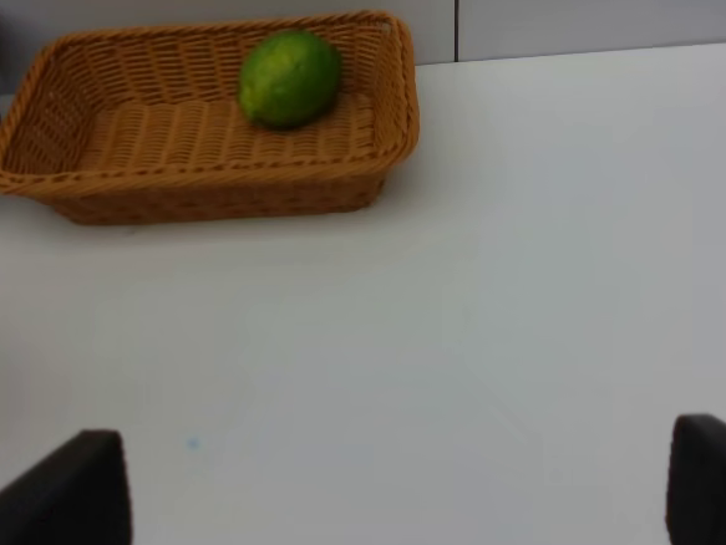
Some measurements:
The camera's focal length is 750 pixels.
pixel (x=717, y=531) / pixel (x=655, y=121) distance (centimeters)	56.0
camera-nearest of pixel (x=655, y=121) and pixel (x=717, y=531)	pixel (x=717, y=531)
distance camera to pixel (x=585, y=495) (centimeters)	38.6
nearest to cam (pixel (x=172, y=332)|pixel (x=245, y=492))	pixel (x=245, y=492)
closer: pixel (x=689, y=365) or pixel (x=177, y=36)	pixel (x=689, y=365)
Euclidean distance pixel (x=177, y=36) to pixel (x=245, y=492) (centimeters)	41.1
